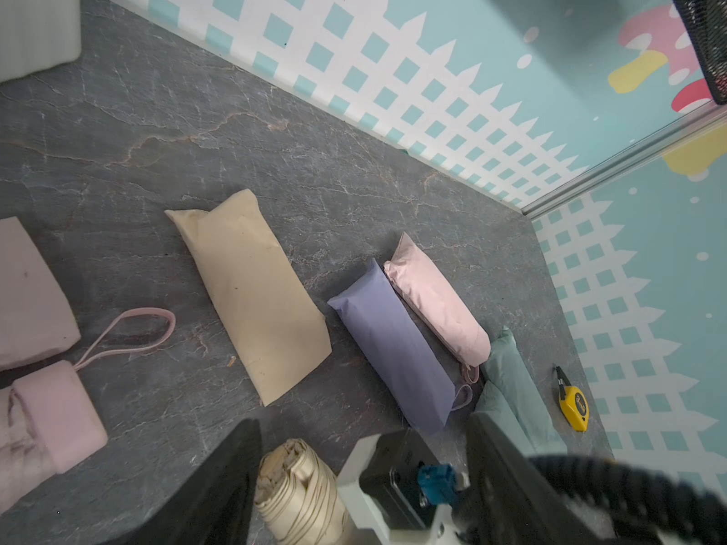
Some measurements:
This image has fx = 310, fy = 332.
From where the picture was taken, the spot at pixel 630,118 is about 23.2 inches away.
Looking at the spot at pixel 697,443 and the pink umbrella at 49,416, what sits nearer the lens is the pink umbrella at 49,416.
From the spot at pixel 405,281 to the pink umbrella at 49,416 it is 12.0 inches.
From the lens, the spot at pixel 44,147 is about 8.9 inches away.
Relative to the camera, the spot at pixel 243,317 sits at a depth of 9.7 inches.
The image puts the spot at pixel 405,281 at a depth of 14.4 inches.
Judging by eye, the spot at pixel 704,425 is 21.4 inches from the camera.
